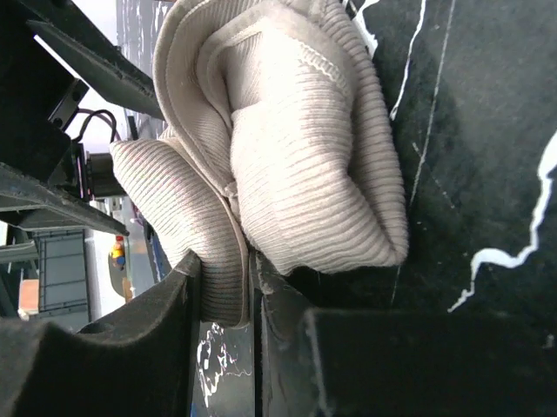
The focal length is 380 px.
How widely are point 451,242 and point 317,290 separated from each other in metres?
0.054

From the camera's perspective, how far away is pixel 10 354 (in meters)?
0.031

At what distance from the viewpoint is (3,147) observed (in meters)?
0.184

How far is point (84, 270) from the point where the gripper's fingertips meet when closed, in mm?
2901

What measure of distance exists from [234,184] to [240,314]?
4.7 cm

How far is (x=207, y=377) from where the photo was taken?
26.9 cm

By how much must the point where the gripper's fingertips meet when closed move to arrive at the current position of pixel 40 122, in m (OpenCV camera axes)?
(-0.112, -0.068, 0.051)

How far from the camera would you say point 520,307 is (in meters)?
0.065

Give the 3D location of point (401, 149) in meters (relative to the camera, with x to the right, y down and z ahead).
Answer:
(0.026, -0.013, 0.085)

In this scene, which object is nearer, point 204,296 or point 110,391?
point 110,391

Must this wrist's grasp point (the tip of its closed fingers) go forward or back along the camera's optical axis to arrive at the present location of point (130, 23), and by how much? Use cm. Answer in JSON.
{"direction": "forward", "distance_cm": 30.7}

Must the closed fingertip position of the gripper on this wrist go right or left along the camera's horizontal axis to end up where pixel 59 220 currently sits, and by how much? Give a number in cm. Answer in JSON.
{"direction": "left", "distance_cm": 9.6}

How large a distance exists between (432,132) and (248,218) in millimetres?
60

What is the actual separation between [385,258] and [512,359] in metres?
0.051

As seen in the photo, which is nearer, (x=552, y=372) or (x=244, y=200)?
(x=552, y=372)

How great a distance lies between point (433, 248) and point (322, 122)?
0.036 metres

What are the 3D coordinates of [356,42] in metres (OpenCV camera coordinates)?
(0.018, -0.039, 0.091)

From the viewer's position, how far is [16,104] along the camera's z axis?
0.185 meters

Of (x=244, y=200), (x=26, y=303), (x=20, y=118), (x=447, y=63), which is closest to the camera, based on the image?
(x=447, y=63)

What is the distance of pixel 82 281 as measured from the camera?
2600 mm

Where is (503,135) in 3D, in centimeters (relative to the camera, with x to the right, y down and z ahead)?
(3.7, -1.2, 6.5)

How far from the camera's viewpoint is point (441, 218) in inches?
3.04

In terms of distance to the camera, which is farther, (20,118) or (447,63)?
(20,118)

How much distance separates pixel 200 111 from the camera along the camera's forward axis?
13.6cm

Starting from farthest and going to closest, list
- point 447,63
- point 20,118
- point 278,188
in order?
point 20,118
point 278,188
point 447,63

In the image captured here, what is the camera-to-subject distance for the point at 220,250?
0.424ft

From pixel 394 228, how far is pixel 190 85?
90mm
